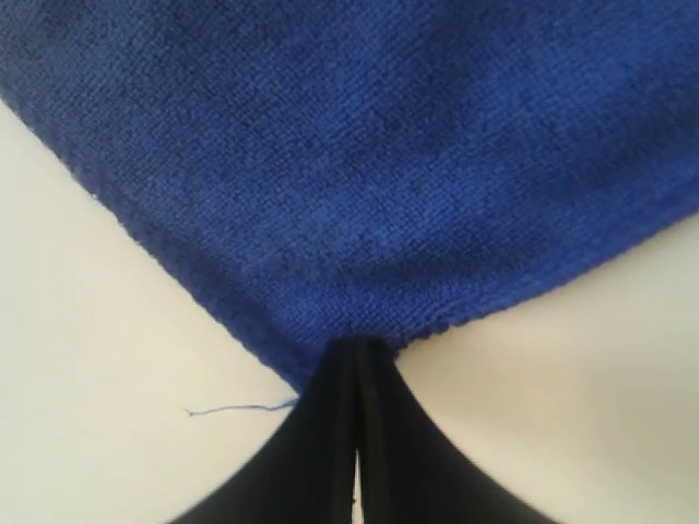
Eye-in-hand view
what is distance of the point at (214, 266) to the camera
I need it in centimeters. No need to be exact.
12
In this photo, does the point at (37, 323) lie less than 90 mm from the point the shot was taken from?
no
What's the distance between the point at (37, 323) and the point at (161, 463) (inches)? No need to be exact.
2
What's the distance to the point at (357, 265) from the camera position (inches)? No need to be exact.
4
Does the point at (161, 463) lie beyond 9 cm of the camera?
yes
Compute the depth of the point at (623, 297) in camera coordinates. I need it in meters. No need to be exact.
0.11
